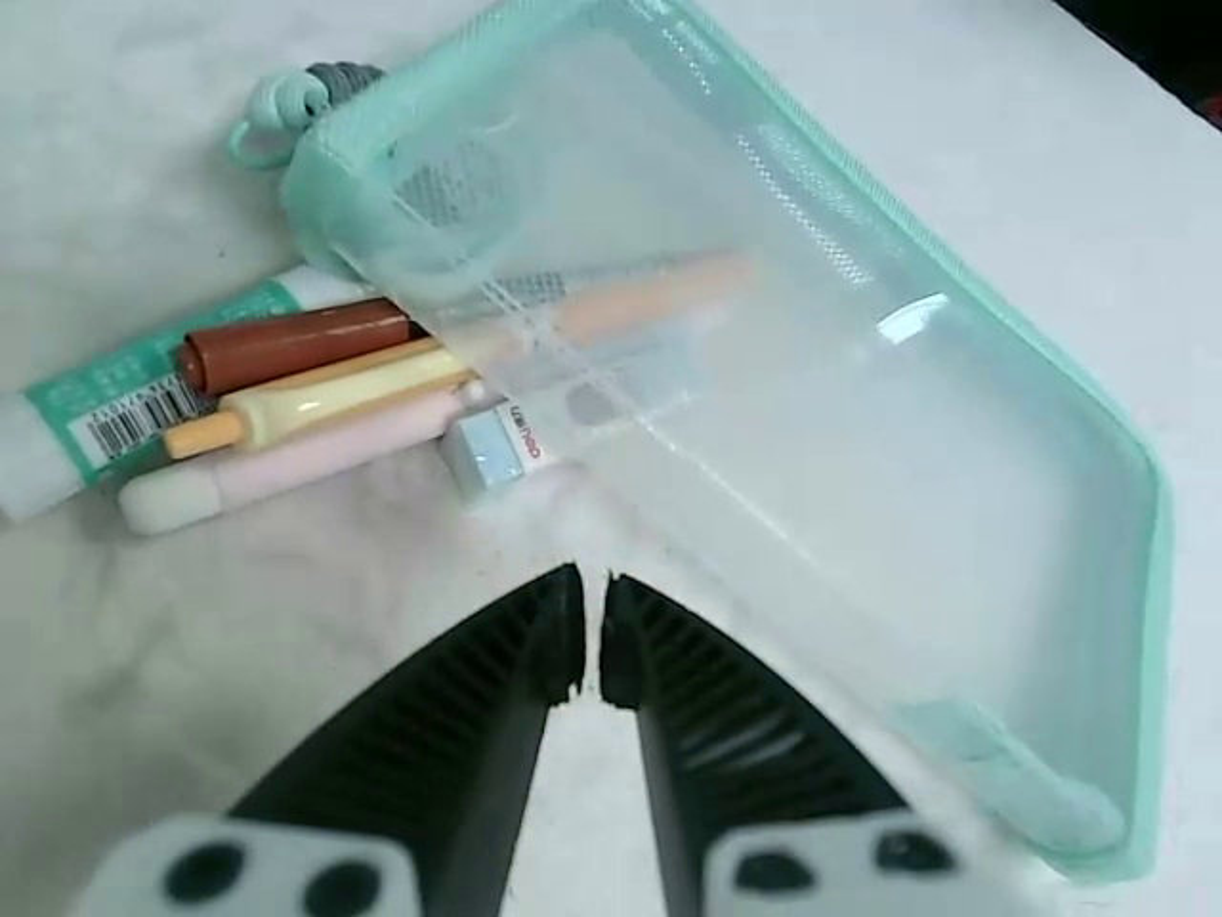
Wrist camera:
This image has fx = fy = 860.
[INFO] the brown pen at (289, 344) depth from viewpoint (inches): 6.1
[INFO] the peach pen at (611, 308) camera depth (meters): 0.213
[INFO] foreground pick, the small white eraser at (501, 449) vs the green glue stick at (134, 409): green glue stick
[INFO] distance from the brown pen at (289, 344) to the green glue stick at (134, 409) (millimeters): 28
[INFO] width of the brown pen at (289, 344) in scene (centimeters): 1.1
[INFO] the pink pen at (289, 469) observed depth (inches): 6.1
